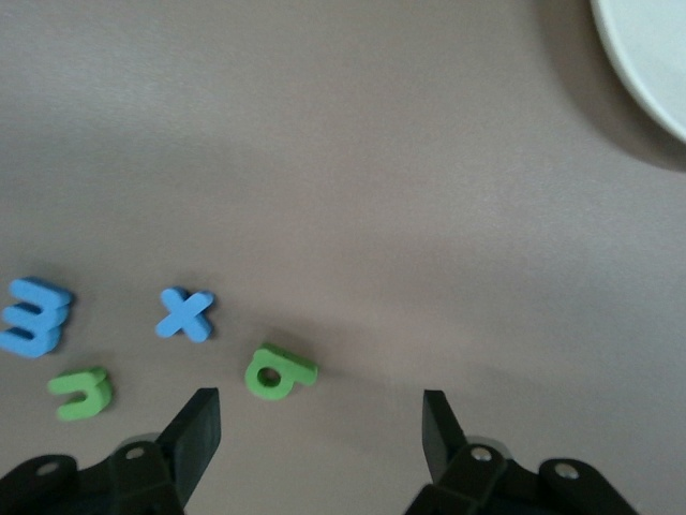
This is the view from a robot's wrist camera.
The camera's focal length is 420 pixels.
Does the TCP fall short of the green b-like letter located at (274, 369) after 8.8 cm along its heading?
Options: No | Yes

No

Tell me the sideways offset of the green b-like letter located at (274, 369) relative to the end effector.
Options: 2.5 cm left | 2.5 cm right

2.5 cm left

